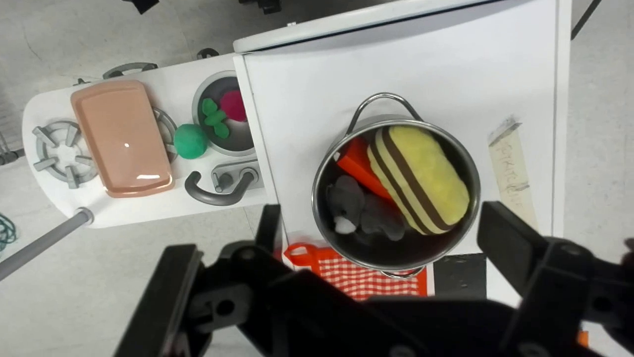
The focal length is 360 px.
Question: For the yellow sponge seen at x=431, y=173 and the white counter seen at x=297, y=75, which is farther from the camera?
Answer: the white counter

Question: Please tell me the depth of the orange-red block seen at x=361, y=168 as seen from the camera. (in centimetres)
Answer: approximately 28.8 cm

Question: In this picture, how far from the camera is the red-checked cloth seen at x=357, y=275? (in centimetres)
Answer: approximately 34.5 cm

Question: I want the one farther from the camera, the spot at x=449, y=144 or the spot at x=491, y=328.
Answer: the spot at x=449, y=144

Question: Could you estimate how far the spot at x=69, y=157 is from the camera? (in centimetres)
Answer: approximately 73.1 cm

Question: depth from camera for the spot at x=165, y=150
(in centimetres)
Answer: approximately 70.2 cm

